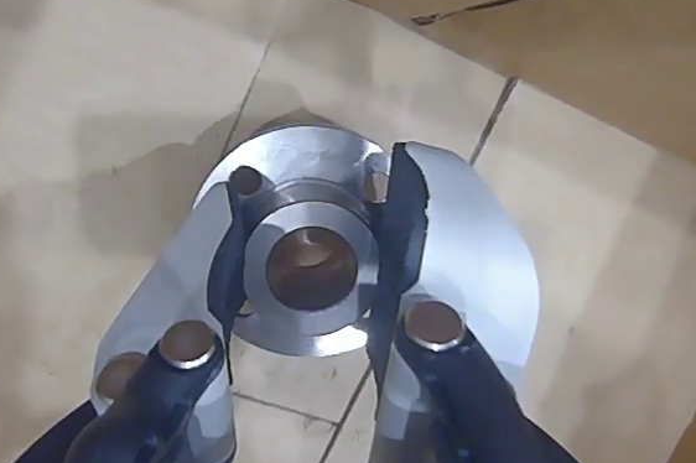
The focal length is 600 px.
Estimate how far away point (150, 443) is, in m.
0.071
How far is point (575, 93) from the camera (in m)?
0.146
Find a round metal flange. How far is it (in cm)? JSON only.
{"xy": [302, 265], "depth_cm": 12.2}
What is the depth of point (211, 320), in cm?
9.1
